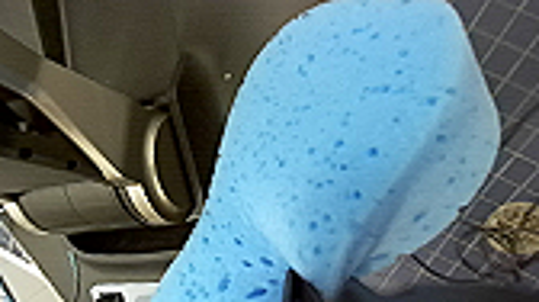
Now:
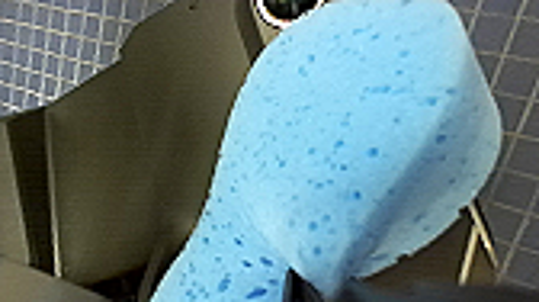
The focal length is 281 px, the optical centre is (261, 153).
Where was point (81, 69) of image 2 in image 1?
out of view
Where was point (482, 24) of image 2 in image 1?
out of view
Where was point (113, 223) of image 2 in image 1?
[129, 58]
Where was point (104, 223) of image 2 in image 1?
[119, 58]
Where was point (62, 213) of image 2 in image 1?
[76, 47]
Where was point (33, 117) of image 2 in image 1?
out of view
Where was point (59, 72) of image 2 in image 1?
out of view
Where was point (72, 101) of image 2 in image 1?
out of view
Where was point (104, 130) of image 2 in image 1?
out of view
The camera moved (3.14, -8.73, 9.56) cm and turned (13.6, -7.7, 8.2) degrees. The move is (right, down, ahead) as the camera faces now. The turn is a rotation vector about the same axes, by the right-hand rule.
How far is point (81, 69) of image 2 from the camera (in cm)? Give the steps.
Match in image 1: out of view, so can't triangulate
Estimated depth ≈ 64.5 cm
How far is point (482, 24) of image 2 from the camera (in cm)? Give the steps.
Match in image 1: out of view, so can't triangulate
Estimated depth ≈ 41.2 cm
